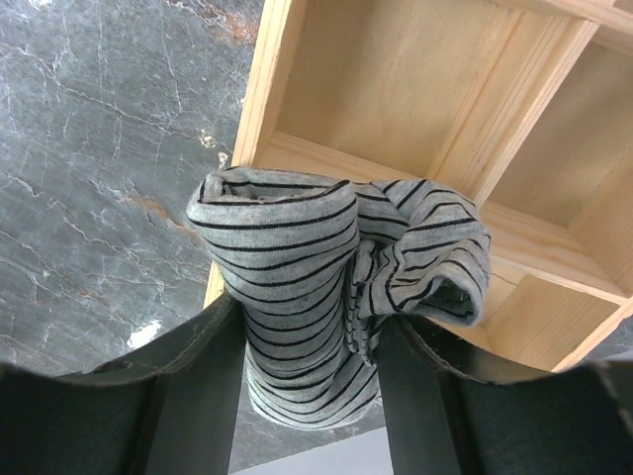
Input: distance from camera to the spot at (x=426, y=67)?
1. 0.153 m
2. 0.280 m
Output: 1.
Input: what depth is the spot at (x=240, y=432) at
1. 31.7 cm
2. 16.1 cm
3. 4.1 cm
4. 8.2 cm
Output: 1.
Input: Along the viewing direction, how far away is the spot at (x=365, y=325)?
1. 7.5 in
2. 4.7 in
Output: 2.
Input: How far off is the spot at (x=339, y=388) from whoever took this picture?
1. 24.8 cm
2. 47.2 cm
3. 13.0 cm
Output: 3.
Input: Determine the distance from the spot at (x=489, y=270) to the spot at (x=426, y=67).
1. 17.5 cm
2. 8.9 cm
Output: 2.
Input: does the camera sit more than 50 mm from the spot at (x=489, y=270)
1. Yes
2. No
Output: 1.
